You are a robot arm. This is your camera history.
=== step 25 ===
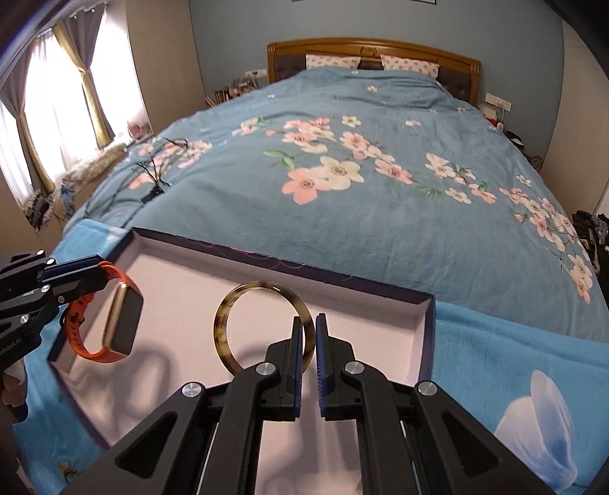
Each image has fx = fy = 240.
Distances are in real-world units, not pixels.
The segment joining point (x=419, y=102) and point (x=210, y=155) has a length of one hundred twenty-one centimetres.
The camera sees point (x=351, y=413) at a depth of six centimetres.
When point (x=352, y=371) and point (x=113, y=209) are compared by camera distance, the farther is point (x=113, y=209).
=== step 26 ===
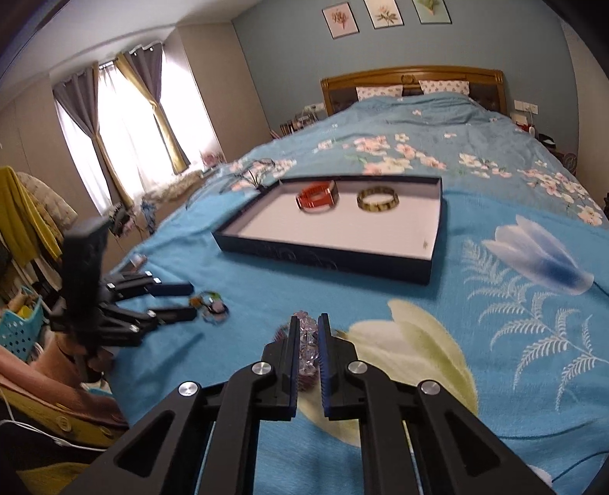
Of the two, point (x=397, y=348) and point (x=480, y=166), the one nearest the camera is point (x=397, y=348).
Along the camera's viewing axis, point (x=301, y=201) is thirty-six centimetres out.
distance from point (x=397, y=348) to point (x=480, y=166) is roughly seventy-five centimetres
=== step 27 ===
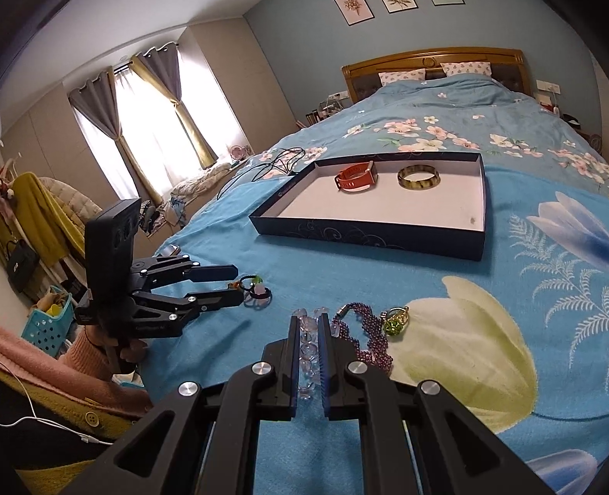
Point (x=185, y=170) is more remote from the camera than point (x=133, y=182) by forty-eight centimetres.
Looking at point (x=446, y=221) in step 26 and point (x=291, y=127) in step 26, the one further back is point (x=291, y=127) in step 26.
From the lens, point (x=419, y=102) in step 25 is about one hundred six centimetres away.
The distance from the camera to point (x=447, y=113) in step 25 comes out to ninety-one centimetres.
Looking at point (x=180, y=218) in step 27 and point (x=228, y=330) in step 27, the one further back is point (x=180, y=218) in step 27.
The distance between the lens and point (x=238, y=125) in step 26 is two hundred forty-nine centimetres.
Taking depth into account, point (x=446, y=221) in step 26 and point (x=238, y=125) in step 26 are two hundred eighty-two centimetres apart.
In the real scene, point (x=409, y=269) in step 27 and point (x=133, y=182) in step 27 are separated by two hundred fifty-seven centimetres, point to point.
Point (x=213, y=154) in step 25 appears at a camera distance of fifty-one centimetres.
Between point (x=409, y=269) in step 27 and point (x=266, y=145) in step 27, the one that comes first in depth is point (x=409, y=269) in step 27.
